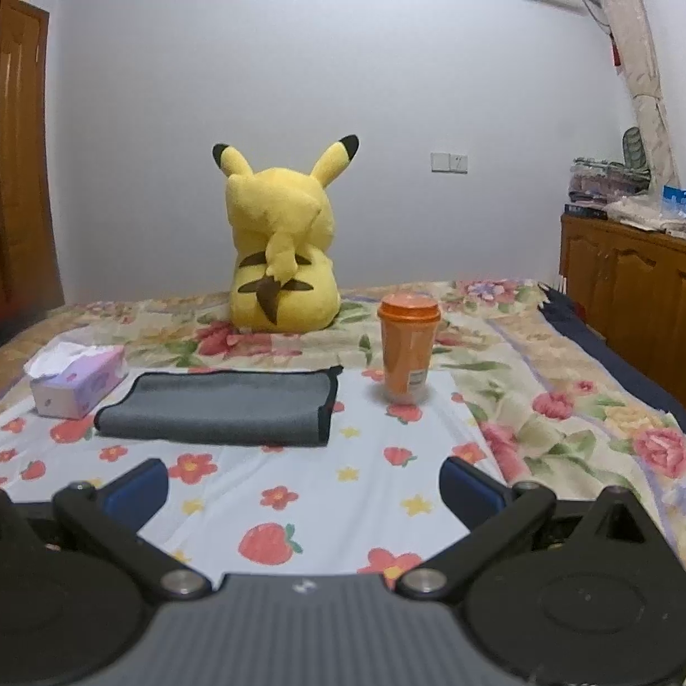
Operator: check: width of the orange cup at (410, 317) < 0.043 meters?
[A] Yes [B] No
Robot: B
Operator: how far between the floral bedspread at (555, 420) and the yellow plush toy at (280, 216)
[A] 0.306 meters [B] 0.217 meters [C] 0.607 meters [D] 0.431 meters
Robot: C
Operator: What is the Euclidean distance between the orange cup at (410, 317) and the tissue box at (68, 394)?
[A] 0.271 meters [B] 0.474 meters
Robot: B
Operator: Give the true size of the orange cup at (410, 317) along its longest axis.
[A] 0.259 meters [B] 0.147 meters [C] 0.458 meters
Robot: B
